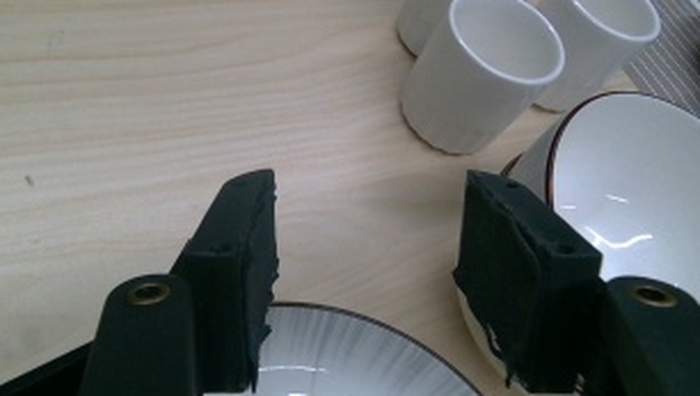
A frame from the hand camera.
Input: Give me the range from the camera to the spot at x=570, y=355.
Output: 8.0 centimetres.
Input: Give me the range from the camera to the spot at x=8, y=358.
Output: 17.3 centimetres.
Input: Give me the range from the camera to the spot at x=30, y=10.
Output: 24.5 centimetres.
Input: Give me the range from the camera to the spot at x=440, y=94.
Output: 25.1 centimetres.
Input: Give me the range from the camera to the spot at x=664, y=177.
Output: 20.8 centimetres.
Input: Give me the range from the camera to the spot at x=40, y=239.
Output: 19.5 centimetres.
